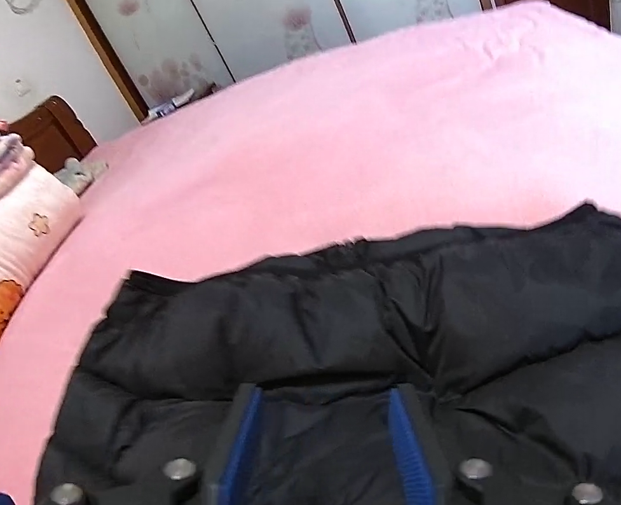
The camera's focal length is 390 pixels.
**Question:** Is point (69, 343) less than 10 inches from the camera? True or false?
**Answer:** False

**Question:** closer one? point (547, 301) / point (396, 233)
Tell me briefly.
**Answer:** Measured from the camera, the closer of point (547, 301) and point (396, 233) is point (547, 301).

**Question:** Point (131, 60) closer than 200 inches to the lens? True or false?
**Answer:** True

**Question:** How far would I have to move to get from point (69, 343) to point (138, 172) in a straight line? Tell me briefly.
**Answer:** The straight-line distance between point (69, 343) and point (138, 172) is 27.1 inches.

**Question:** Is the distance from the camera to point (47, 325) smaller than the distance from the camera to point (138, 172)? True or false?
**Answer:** True

